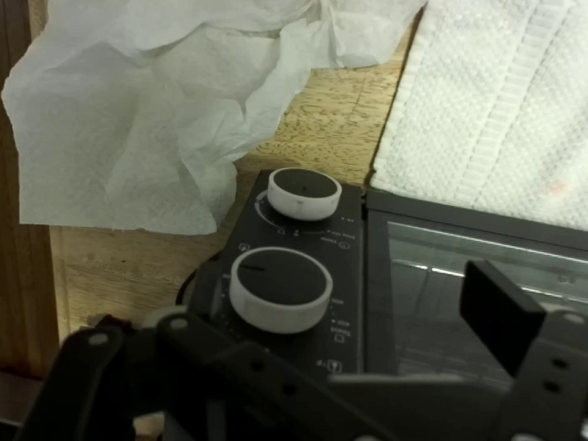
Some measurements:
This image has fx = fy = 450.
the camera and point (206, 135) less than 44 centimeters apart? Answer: yes
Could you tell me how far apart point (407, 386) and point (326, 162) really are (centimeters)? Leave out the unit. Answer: 24.7
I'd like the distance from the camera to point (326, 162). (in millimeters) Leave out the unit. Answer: 331
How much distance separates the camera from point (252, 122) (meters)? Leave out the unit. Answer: 0.267
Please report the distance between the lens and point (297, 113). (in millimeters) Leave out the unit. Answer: 319
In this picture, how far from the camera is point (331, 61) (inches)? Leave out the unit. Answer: 11.8
